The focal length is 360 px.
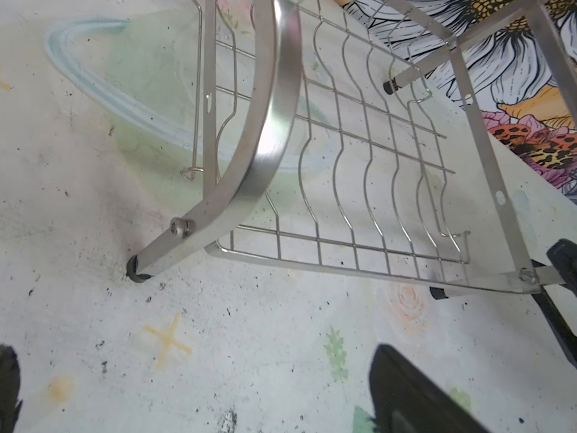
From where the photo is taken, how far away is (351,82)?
1.434 ft

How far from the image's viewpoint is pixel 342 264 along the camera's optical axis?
33.8 centimetres

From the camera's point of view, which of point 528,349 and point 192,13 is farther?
point 528,349

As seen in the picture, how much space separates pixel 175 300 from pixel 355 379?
0.160m

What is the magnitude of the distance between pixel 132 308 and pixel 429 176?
38.8 cm

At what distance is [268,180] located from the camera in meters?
0.124

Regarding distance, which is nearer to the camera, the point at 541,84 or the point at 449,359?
the point at 449,359

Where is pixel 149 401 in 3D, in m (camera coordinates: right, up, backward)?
(-0.079, -0.096, -0.202)

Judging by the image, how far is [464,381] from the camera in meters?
0.404

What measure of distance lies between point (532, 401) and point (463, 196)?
0.208 meters

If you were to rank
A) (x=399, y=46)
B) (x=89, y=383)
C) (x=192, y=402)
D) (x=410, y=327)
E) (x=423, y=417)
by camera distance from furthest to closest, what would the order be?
(x=399, y=46)
(x=410, y=327)
(x=192, y=402)
(x=89, y=383)
(x=423, y=417)

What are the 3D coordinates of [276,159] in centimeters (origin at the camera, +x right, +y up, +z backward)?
(-0.5, 1.8, -12.2)

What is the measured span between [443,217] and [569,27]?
269 millimetres

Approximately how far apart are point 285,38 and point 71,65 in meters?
0.179

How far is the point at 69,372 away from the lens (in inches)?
6.94

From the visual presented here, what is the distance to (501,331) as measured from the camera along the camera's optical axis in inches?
18.71

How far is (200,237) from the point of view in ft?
0.479

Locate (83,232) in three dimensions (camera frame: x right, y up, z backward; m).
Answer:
(-0.122, -0.010, -0.194)

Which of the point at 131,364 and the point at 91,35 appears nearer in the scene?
the point at 131,364

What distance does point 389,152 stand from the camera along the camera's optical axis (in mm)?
441

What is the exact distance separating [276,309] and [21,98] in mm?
220

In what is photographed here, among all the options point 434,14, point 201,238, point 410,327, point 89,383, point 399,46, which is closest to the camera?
point 201,238

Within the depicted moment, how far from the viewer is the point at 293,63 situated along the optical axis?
117mm
